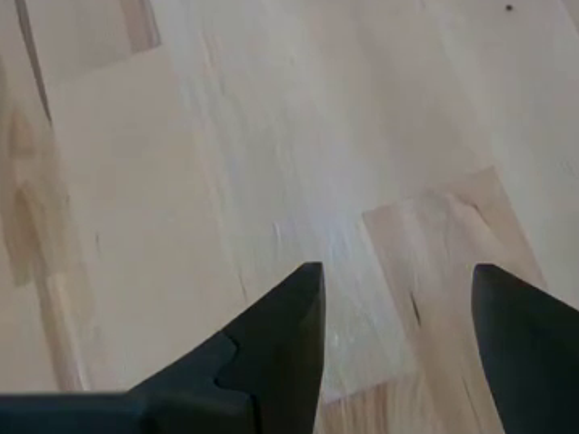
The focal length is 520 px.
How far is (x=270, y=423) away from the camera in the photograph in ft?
0.21

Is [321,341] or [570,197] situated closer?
[321,341]

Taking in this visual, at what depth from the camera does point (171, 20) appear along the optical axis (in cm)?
18.4

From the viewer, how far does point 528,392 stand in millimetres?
77

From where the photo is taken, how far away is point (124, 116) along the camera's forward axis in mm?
180

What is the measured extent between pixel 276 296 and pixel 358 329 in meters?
0.07

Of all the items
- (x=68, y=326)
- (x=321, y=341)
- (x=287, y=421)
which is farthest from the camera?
(x=68, y=326)

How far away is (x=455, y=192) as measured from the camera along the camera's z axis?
154 millimetres

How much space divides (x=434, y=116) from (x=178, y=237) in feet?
0.29

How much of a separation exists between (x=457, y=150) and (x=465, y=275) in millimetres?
38

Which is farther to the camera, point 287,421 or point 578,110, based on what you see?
point 578,110

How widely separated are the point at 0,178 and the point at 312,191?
0.10 meters

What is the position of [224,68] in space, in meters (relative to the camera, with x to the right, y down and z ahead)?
(-0.021, -0.050, 0.177)

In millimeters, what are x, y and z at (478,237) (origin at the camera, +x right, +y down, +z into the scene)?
(56, 6, 151)

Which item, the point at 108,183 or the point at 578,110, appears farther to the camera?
the point at 108,183

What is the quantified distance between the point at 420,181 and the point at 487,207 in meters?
0.02

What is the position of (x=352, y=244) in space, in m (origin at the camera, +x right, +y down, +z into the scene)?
(0.019, 0.008, 0.157)

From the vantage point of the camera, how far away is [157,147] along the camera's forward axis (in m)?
0.18

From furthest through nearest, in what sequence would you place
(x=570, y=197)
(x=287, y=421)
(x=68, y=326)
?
(x=68, y=326) > (x=570, y=197) > (x=287, y=421)

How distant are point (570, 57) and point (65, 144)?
0.17 metres

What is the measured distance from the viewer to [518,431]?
0.08 m

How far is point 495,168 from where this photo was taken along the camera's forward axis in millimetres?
153

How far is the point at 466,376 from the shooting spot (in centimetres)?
14.4
